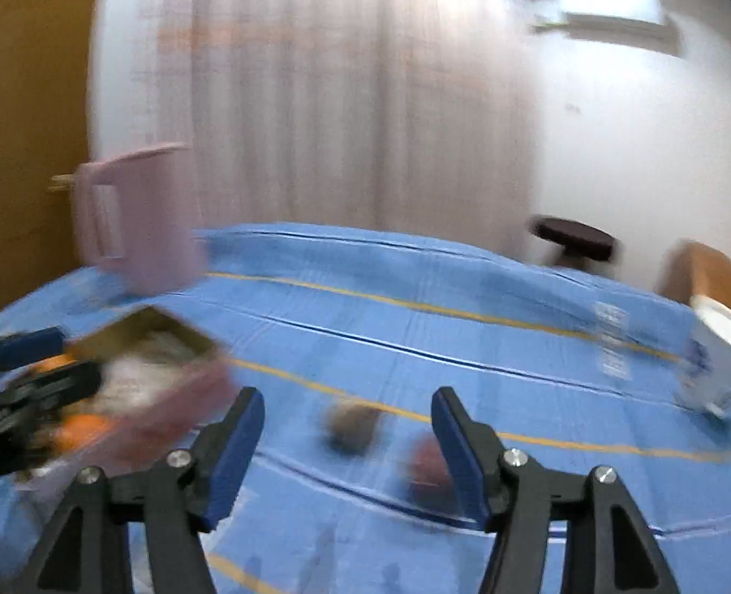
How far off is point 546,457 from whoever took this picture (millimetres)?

Close to 188 millimetres.

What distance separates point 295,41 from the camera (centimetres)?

Approximately 92.2 centimetres.

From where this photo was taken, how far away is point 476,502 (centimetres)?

Approximately 6.2 centimetres.

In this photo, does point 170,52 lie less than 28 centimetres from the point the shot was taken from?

No

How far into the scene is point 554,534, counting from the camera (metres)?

I'd say 0.132 metres.

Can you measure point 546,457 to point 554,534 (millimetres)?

Just about 63 millimetres.

